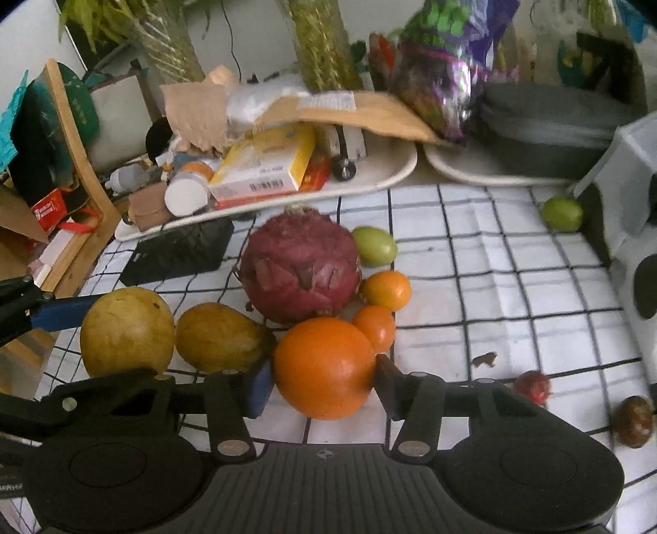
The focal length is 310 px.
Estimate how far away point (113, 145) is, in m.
0.69
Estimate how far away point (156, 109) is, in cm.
76.9
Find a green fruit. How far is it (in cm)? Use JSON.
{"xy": [564, 214], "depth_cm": 18.8}
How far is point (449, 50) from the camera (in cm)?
21.7
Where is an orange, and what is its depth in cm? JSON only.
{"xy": [325, 360], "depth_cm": 13.1}
